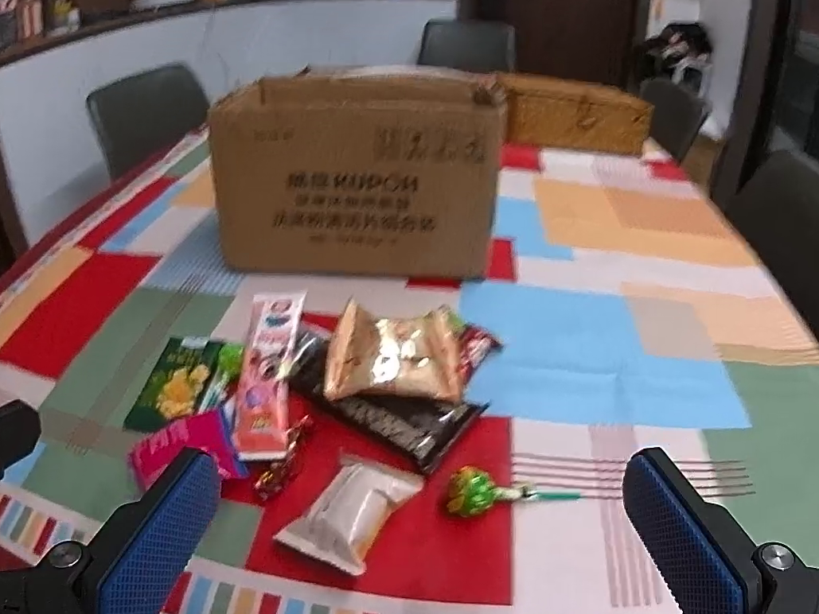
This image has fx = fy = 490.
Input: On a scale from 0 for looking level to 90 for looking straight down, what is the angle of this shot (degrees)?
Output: 37
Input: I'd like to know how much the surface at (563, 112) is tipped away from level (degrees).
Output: 87
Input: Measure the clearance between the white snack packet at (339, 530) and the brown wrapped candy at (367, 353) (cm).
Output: 4.5
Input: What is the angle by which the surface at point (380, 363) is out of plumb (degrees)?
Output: 53
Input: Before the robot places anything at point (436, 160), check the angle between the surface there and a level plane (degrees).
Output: 90
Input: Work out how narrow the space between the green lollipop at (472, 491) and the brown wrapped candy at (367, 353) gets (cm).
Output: 5.2
